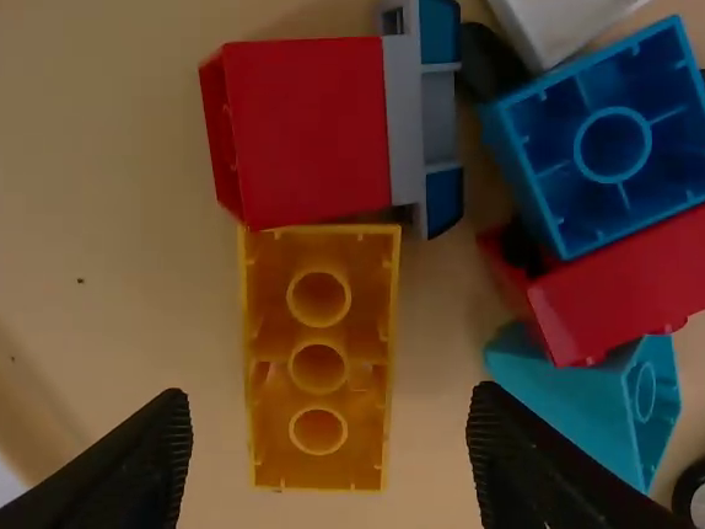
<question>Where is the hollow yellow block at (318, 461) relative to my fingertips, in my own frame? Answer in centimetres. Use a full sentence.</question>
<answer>The hand-frame displacement from the fingertips to the hollow yellow block at (318, 461) is 0.3 cm to the left, 2.9 cm down and 1.2 cm forward.</answer>
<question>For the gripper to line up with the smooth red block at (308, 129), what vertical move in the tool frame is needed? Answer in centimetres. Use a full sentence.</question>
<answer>The up/down move of the end effector in its own frame that lines it up with the smooth red block at (308, 129) is 5.1 cm up.</answer>
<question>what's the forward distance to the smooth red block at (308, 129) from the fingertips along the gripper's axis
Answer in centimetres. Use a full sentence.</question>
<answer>Ignoring sideways offset, the smooth red block at (308, 129) is ahead of the fingertips along the gripper's axis by 2.0 cm.</answer>
